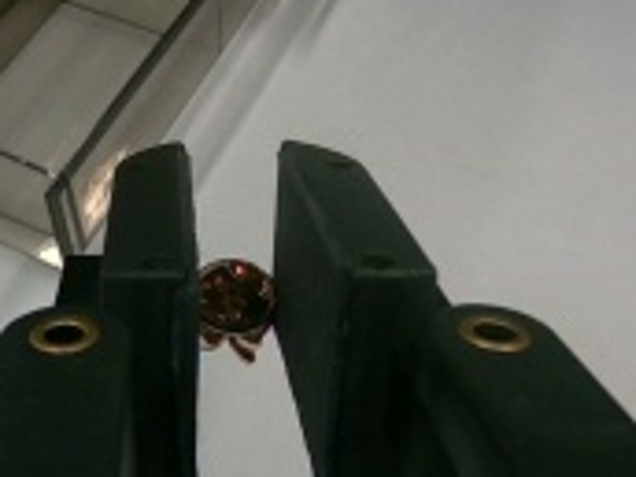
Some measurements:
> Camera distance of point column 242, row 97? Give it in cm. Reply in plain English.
Roughly 22.0 cm.
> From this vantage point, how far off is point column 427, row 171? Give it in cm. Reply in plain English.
It's about 21.1 cm away.
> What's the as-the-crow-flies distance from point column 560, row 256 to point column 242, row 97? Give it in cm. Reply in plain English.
9.0 cm or so.
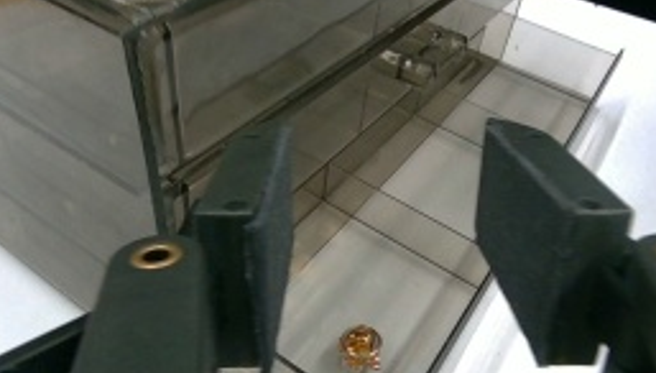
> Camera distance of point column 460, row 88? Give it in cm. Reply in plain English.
Roughly 26.7 cm.
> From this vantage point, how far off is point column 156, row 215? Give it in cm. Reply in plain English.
It's about 10.7 cm away.
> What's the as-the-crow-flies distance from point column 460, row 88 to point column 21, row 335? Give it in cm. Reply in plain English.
20.7 cm or so.
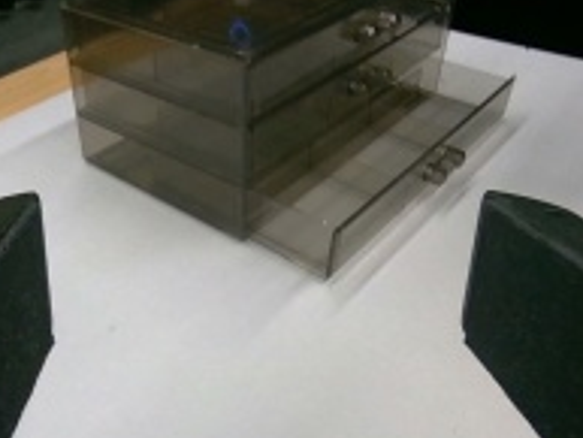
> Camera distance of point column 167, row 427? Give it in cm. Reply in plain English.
Roughly 26.3 cm.
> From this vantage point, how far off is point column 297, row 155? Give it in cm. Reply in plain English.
It's about 38.0 cm away.
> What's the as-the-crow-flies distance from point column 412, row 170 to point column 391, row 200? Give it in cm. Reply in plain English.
2.2 cm or so.
